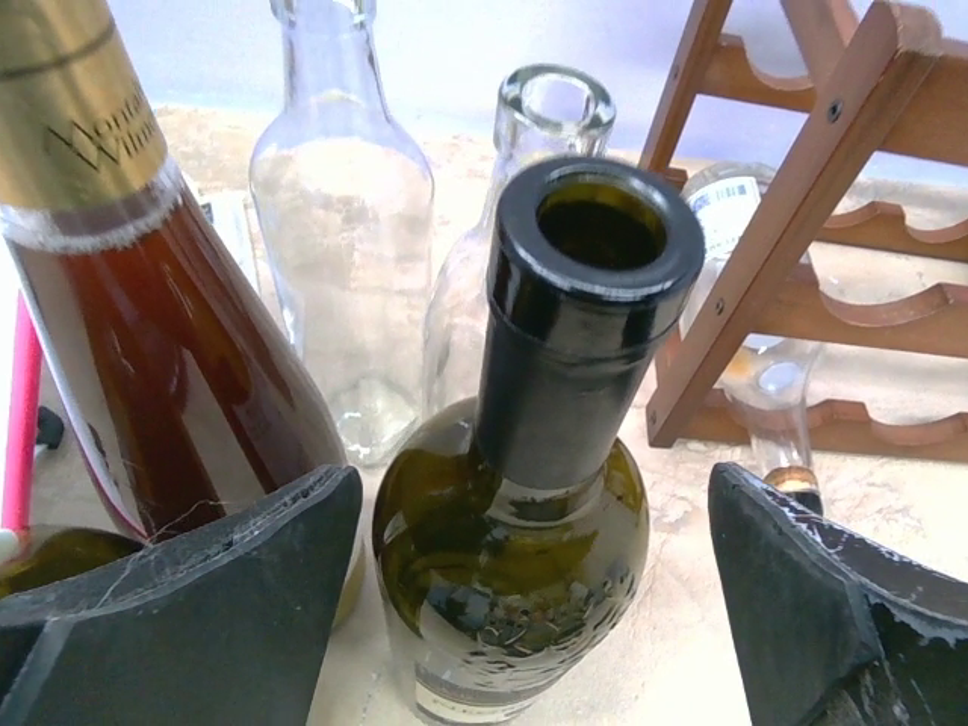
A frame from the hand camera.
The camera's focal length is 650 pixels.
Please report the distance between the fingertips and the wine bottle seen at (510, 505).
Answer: ~0.01 meters.
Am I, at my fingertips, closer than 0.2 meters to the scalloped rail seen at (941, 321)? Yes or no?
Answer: No.
